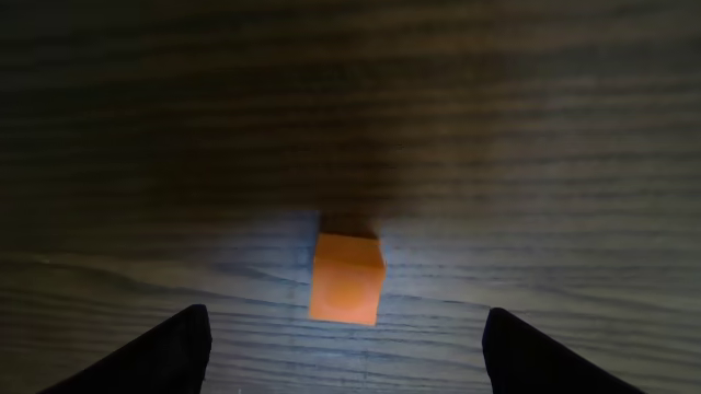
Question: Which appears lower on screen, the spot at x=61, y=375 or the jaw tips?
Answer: the spot at x=61, y=375

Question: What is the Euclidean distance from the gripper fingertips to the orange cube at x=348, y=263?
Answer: approximately 3.5 cm

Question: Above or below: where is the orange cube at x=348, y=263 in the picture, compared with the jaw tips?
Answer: above

